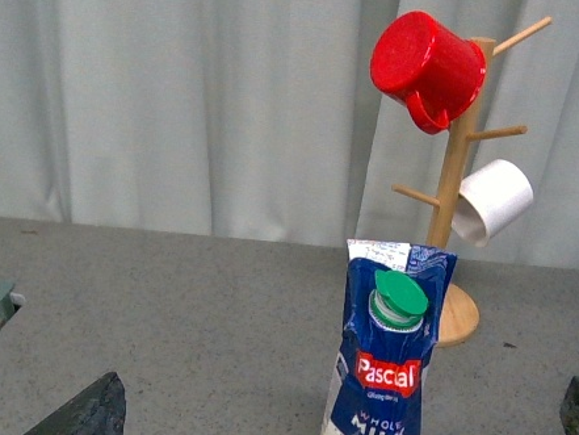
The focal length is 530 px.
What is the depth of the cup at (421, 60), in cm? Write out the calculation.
Actual size: about 9.0 cm
Edge pixels: (387, 28), (468, 105)
Apparent size = sqrt((468 - 387)^2 + (105 - 28)^2) = 112 px
Depth = focal length * actual size / apparent size = 530 * 9.0 / 112 = 42.6 cm
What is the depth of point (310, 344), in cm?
54.7
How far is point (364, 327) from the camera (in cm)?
28.5
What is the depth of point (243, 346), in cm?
53.9
